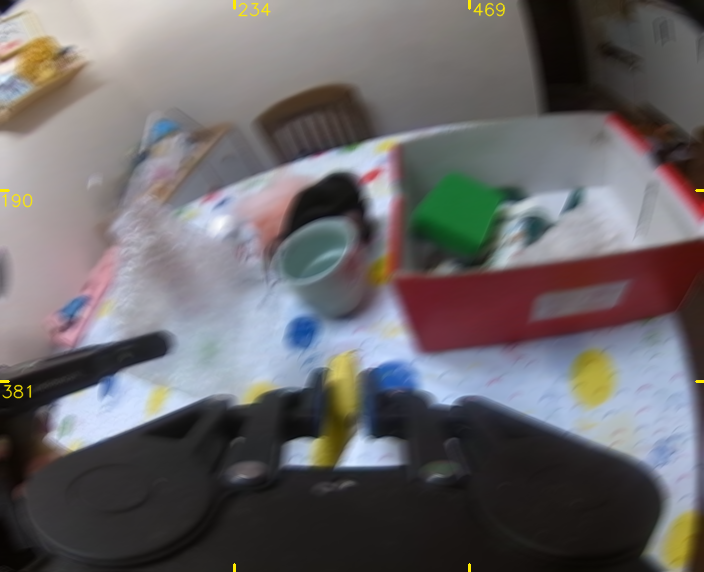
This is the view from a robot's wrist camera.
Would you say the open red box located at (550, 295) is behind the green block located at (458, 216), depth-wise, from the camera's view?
Nope
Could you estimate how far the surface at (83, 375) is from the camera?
120 millimetres
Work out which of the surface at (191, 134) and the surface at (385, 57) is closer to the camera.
The surface at (385, 57)
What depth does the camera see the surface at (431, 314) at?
235 millimetres
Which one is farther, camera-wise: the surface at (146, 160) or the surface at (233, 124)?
The surface at (233, 124)
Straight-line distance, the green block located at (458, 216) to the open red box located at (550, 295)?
121 millimetres
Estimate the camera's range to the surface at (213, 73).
1012 millimetres
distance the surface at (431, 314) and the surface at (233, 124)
1349 millimetres
